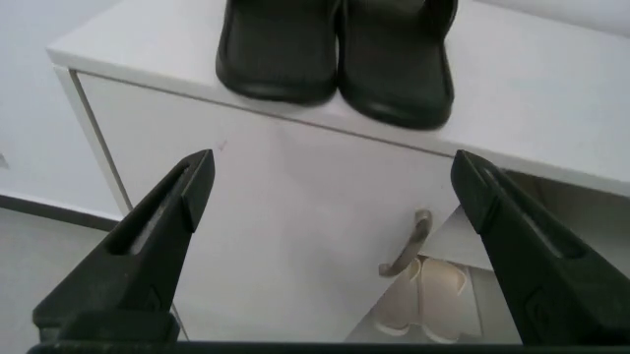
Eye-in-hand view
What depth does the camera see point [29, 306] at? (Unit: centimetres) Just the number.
77.4
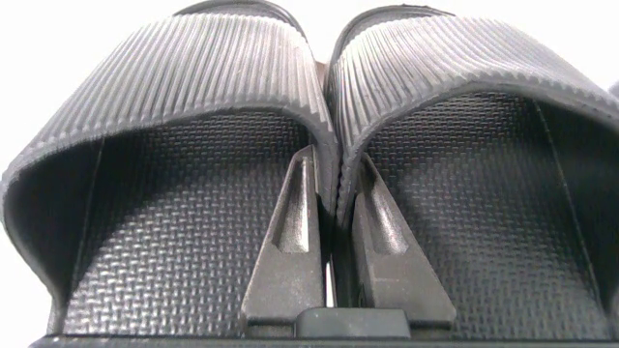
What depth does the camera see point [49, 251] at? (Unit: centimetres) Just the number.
13.7
